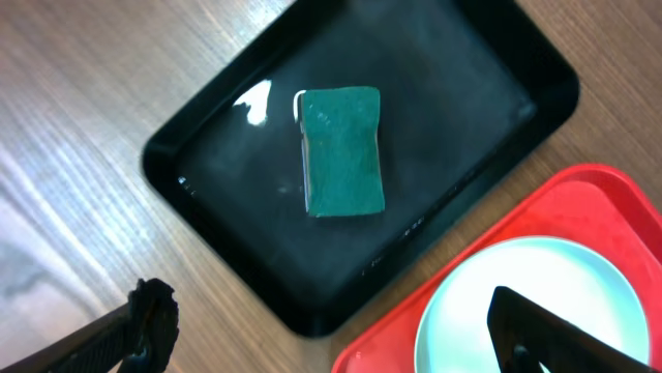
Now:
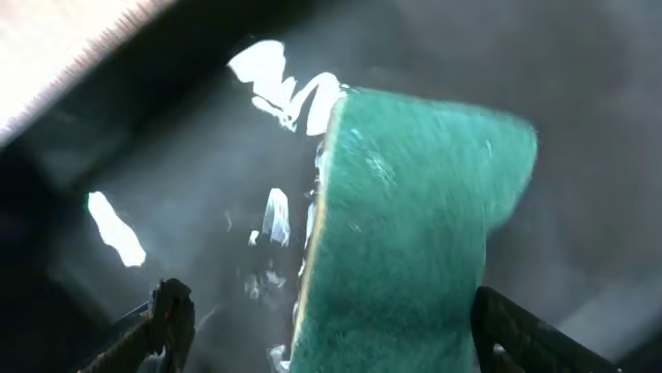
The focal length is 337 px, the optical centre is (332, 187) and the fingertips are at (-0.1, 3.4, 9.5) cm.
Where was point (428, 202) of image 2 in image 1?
[343, 119]
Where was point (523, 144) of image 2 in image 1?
[375, 96]
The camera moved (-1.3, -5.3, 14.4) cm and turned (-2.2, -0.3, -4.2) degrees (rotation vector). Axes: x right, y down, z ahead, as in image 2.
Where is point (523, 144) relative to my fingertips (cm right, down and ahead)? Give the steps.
In image 1: (375, 96)
Lens distortion: small
Without the rotation = (375, 96) rotated by (2.2, 0.3, 4.2) degrees = (384, 85)
Disparity in x = 384 - 523 = -139 px
Pixels from centre = 384 - 332 = 52 px
Depth = (focal length × move right - pixels from centre × move ahead) / disparity = (337 × (-1.3) - 52 × 14.4) / (-139) = (-438.1 - 748.8) / (-139) = -1186.9 / (-139) = 8.5 cm
Right of the camera = (x - centre x) × depth / focal length = (523 - 332) × 8.5 / 337 = 4.8 cm
Down from the camera = (y - centre y) × depth / focal length = (144 - 187) × 8.5 / 337 = -1.1 cm
From the fingertips = (right, down, depth) - fingertips = (4.8, -1.1, 8.5) - (-0.1, 3.4, 9.5) = (4.9, -4.5, -1.0) cm
Between the fingers? no
